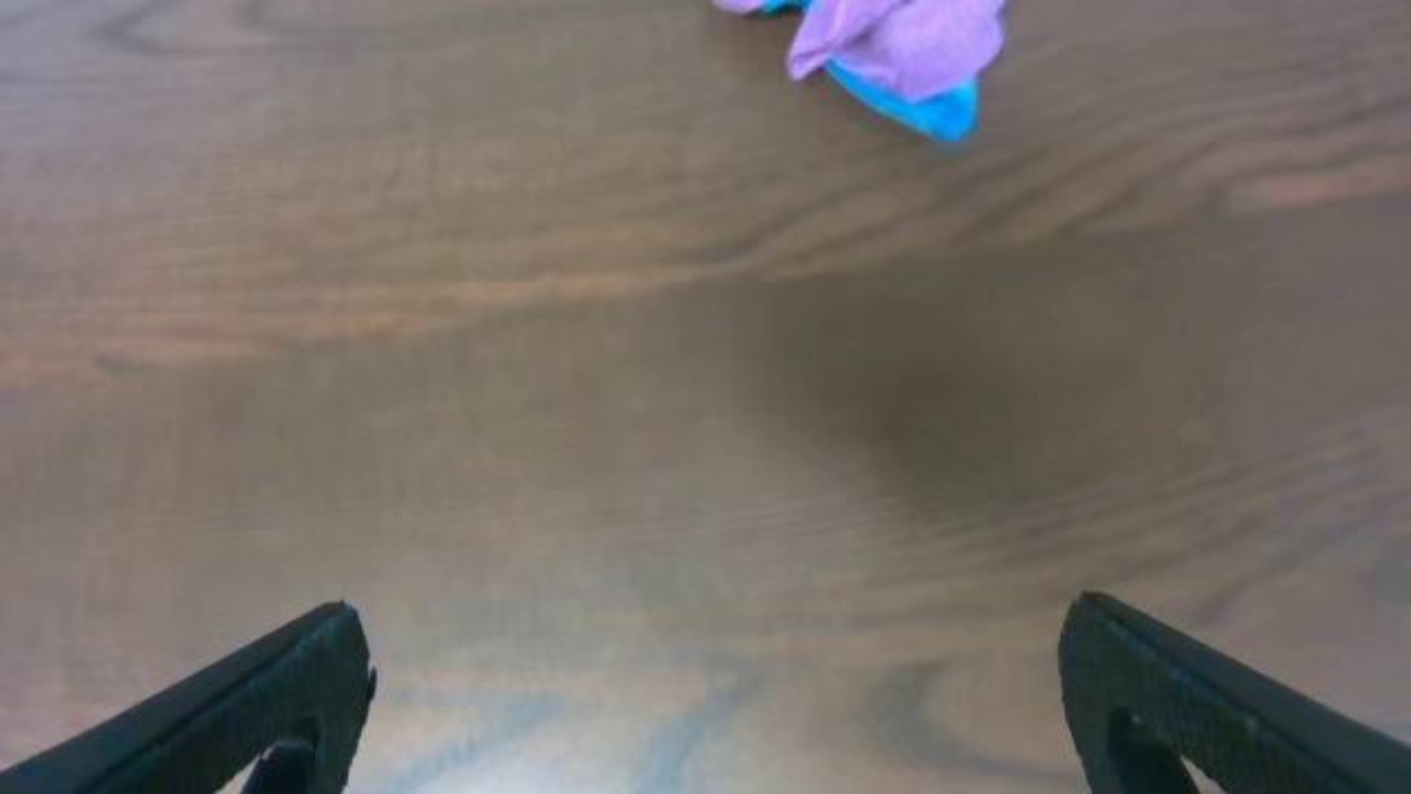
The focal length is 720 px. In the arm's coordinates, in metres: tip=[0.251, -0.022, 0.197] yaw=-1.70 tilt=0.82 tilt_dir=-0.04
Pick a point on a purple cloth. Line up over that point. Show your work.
Purple cloth: pixel (913, 45)
Where the gripper would land: (748, 675)
Error right in the image ≈ 0.090 m
Error up in the image ≈ 0.297 m
Image right, in the arm's axes = (cos(yaw), sin(yaw)) = (cos(-1.70), sin(-1.70)) = (-0.129, -0.992)
Image up, in the arm's axes = (-sin(yaw), cos(yaw)) = (0.992, -0.129)
Move = error right * image right + error up * image up = 0.090 * (-0.129, -0.992) + 0.297 * (0.992, -0.129) = (0.283, -0.128) m
Goal = tip + move = (0.251, -0.022) + (0.283, -0.128) = (0.534, -0.150) m
Distance to move = sqrt(0.283^2 + (-0.128)^2) = 0.311 m
Lined up already (within 0.02 m)? 0.311 >= 0.02, so no
